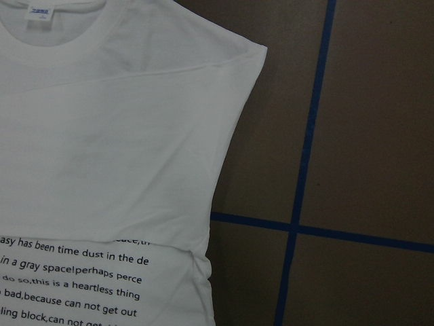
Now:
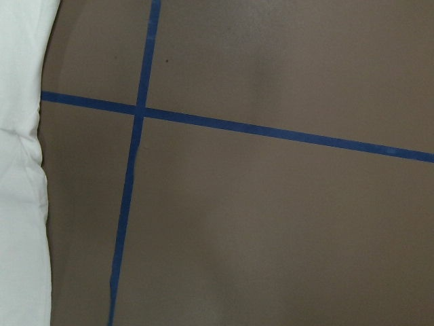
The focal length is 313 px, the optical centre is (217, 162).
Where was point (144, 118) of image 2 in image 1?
[297, 234]
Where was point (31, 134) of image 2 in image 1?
[205, 255]
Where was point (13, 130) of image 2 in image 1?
[189, 250]
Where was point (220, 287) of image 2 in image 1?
out of view
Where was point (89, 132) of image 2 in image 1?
[250, 248]
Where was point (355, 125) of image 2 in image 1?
out of view
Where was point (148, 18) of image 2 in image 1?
[302, 148]
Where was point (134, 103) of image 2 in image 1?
[289, 221]
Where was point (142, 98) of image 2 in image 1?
[296, 217]
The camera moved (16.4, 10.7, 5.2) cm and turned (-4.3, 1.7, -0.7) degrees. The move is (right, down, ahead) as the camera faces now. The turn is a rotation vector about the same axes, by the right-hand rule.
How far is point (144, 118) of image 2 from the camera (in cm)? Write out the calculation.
Match in image 1: (297, 234)
Lens distortion: small
Corrected for the turn = (297, 234) rotated by (4.3, -1.7, 0.7) degrees = (285, 210)
Shift in x = 285 - 144 = 141 px
Pixels from centre = 285 - 217 = 68 px
Depth = (focal length * move right - pixels from centre * move ahead) / shift = (313 * 16.4 - 68 * 5.2) / 141 = (5133.2 - 353.6) / 141 = 4779.6 / 141 = 33.9 cm
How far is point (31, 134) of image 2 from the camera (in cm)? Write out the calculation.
Match in image 1: (205, 255)
Lens distortion: small
Corrected for the turn = (205, 255) rotated by (4.3, -1.7, 0.7) degrees = (195, 230)
Shift in x = 195 - 31 = 164 px
Pixels from centre = 195 - 217 = -22 px
Depth = (focal length * move right - pixels from centre * move ahead) / shift = (313 * 16.4 - (-22) * 5.2) / 164 = (5133.2 - (-114.4)) / 164 = 5247.6 / 164 = 32.0 cm
